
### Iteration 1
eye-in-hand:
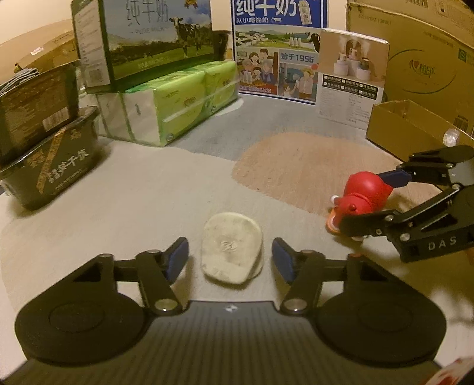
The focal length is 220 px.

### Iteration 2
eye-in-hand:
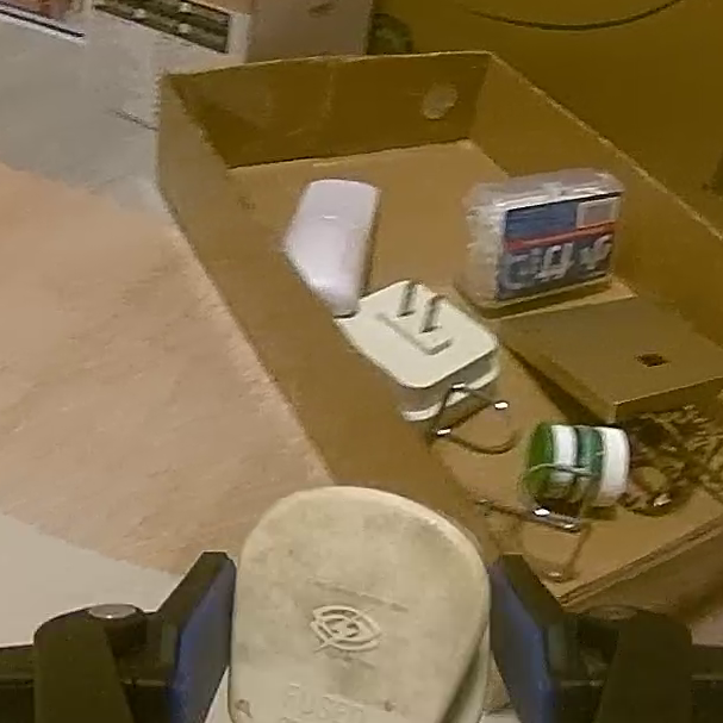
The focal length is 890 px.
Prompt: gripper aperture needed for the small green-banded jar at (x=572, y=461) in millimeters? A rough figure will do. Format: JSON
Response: {"estimate_mm": 40}

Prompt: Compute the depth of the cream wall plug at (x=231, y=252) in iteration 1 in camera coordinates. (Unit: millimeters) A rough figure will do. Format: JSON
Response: {"estimate_mm": 146}

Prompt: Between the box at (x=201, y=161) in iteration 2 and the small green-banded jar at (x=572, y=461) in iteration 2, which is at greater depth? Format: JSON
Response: {"estimate": "box"}

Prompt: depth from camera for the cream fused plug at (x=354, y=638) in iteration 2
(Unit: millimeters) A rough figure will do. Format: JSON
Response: {"estimate_mm": 132}

